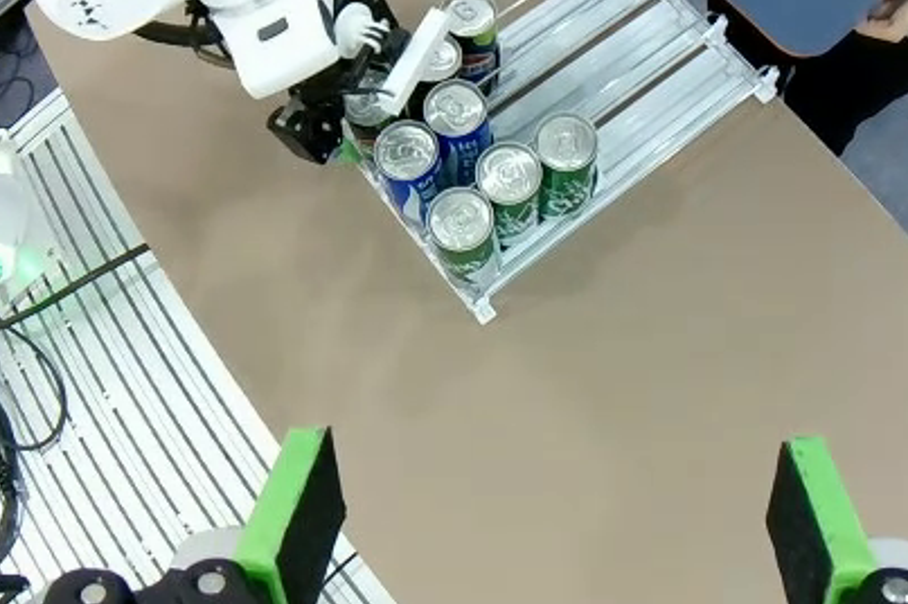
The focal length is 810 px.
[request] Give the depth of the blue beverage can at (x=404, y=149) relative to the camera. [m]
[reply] Maybe 0.634 m.
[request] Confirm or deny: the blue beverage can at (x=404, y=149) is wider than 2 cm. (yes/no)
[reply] Yes
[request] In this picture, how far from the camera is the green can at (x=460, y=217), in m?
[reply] Estimated at 0.618 m.
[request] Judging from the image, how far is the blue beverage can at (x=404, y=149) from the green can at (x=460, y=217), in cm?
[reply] About 7.3 cm apart.
